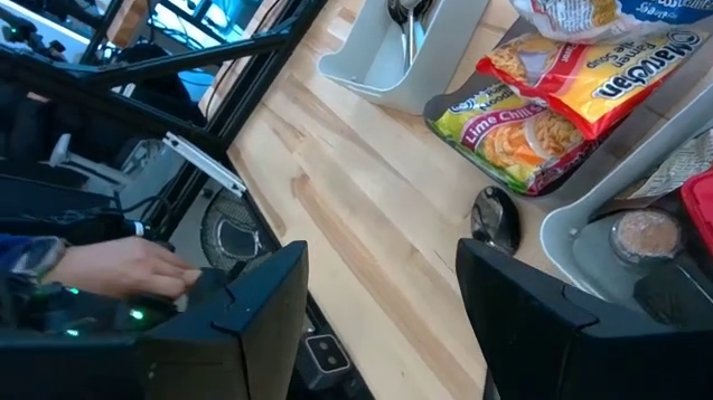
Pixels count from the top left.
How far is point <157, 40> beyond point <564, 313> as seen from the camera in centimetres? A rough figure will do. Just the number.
133
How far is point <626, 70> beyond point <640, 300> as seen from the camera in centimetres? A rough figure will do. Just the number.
4
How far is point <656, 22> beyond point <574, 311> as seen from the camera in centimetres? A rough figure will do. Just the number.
17
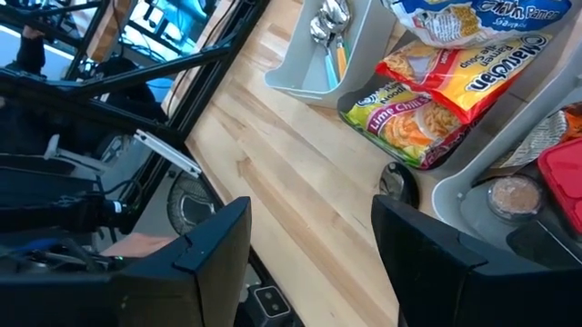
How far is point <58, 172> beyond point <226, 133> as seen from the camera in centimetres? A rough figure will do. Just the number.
218
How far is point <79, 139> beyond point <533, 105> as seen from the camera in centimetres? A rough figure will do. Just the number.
159
